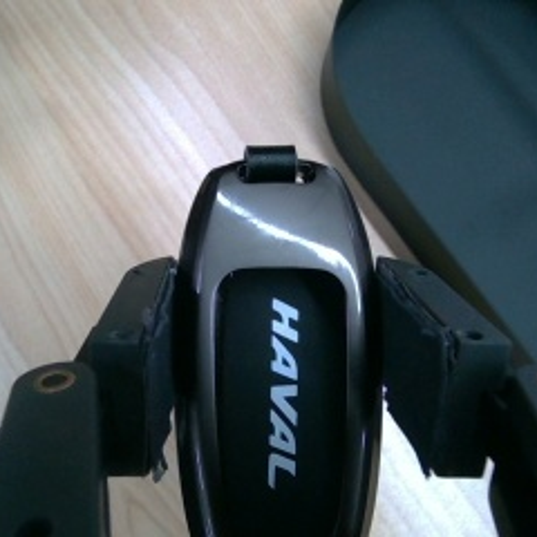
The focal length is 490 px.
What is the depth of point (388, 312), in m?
0.082
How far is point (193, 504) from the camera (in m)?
0.082
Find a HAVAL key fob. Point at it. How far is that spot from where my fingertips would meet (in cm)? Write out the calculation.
Where the fingertips would meet: pixel (272, 296), depth ~ 11.2 cm
HAVAL key fob: pixel (276, 363), depth ~ 8.2 cm
Forward = object depth - fingertip depth = 8.2 - 11.2 = -3.0 cm
Right of the fingertips ~ -0.2 cm
Down from the fingertips ~ 1.0 cm
Straight-line distance = sqrt(forward**2 + right**2 + down**2) = sqrt((-3.0)**2 + (-0.2)**2 + 1.0**2) = 3.2 cm
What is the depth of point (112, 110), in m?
0.242
